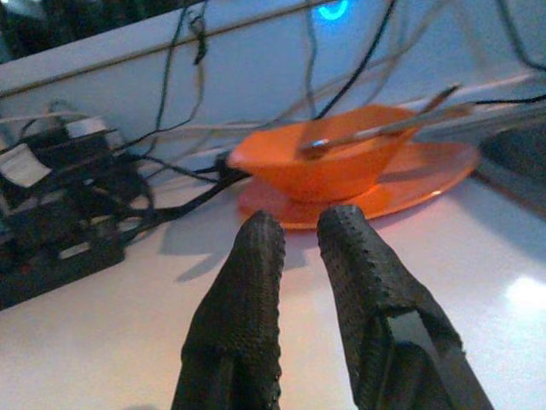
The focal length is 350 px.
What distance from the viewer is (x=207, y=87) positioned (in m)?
0.501

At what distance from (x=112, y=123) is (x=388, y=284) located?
1.863 ft

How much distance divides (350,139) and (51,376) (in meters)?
0.258

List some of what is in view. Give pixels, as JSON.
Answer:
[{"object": "orange bowl", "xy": [316, 157]}]

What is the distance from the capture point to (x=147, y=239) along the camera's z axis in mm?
356

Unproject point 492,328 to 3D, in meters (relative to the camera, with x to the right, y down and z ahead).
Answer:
(0.095, 0.055, 0.152)

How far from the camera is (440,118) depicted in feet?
0.679

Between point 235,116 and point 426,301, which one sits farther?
point 235,116

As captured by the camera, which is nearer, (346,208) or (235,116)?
(346,208)

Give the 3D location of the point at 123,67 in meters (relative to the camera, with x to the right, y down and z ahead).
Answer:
(-0.226, -0.201, 0.501)

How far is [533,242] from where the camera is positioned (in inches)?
7.89

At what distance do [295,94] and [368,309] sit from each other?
46.4 centimetres

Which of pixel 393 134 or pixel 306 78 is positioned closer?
pixel 393 134

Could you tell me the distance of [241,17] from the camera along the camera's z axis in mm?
454

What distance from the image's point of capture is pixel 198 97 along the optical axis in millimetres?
509

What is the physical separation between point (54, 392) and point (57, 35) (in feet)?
1.780

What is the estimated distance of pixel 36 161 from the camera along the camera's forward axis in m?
0.436

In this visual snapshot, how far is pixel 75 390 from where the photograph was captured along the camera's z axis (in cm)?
18.2
